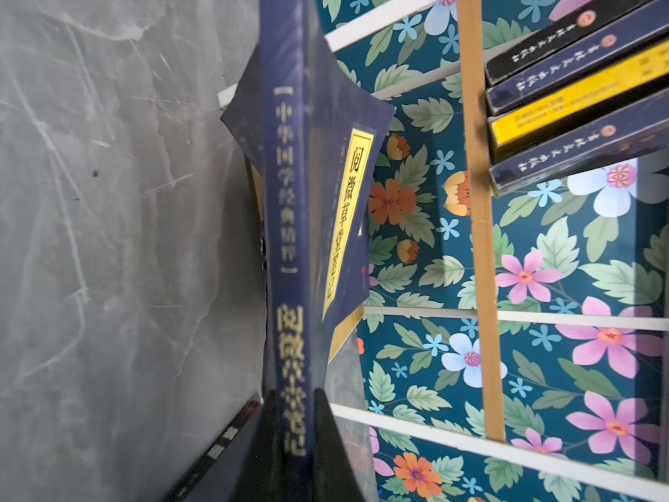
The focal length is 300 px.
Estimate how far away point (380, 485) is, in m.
0.62
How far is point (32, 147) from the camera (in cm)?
16.2
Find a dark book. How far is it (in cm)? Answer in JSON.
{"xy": [497, 69], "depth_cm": 16.5}
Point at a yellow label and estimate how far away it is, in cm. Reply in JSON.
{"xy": [517, 127], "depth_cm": 15.9}
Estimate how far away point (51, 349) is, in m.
0.17
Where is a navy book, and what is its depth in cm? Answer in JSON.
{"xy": [541, 78], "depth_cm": 15.3}
